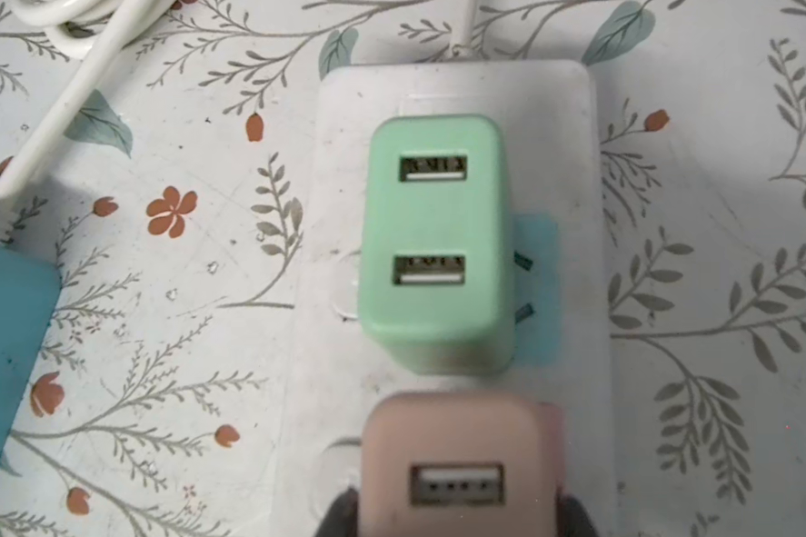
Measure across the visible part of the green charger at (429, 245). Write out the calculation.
Actual span: about 2.6 cm
Opposite edges: (362, 245), (512, 245)
Apparent span = 512 - 362 = 150 px
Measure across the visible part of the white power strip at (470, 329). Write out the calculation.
Actual span: about 7.6 cm
Opposite edges: (295, 336), (607, 325)
Apparent span = sqrt((607 - 295)^2 + (336 - 325)^2) = 312 px
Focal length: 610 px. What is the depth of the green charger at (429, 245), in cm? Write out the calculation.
Distance = focal length * actual span / apparent span = 610 * 2.6 / 150 = 10.6 cm
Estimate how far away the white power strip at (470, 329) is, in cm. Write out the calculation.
Distance = focal length * actual span / apparent span = 610 * 7.6 / 312 = 14.9 cm
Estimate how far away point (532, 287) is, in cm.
14.9
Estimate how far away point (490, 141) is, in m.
0.11
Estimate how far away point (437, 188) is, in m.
0.11
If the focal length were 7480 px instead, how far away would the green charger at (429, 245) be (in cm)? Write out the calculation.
Distance = focal length * actual span / apparent span = 7480 * 2.6 / 150 = 129.7 cm
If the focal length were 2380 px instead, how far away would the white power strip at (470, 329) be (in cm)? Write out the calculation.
Distance = focal length * actual span / apparent span = 2380 * 7.6 / 312 = 58.0 cm
